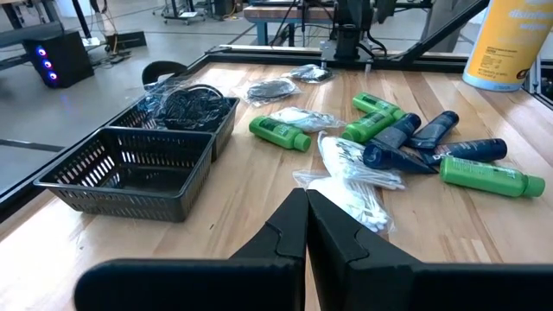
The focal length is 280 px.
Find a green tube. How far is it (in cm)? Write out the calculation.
Location: (471, 174)
Edges: (489, 191), (494, 166)
Apparent size = √((494 - 489)² + (191 - 166)²) = 25 px
Physical size ≈ 3.1 cm
Distance = focal length · physical size / apparent size = 280 · 3.1 / 25 = 34.7 cm
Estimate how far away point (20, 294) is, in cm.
24.0
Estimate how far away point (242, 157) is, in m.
0.403
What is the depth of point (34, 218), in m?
0.310
